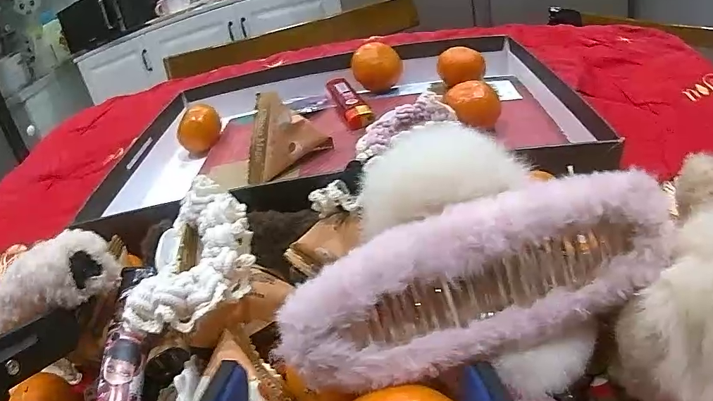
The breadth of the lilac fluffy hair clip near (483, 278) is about 44 millimetres.
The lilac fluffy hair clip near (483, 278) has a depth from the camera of 117 millimetres.
